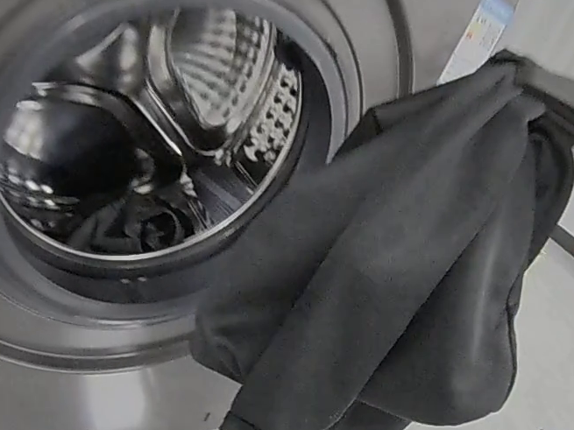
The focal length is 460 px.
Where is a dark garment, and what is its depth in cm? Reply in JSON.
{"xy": [360, 314], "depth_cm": 23.1}
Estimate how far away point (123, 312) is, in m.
0.407
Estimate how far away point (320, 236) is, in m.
0.245
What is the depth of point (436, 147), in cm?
22.3
